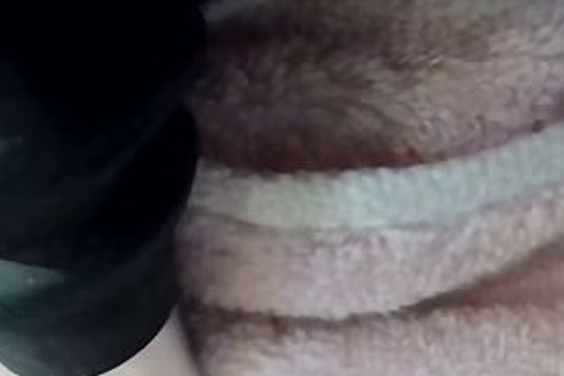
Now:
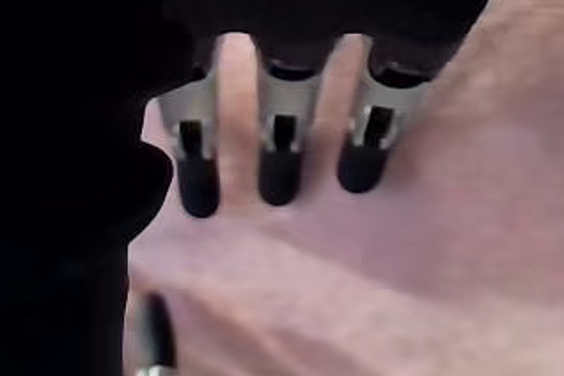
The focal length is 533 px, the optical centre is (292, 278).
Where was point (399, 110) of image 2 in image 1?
moved
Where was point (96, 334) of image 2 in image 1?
on the gripper
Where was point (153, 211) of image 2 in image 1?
on the gripper
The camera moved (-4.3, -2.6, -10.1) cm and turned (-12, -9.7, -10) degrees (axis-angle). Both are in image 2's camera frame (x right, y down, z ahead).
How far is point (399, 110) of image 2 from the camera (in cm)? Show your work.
Match in image 1: it moved, so can't triangulate
Depth ≈ 12.6 cm
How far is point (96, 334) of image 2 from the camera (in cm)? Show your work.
Match in image 1: it moves with the camera, so can't triangulate
Depth ≈ 6.4 cm
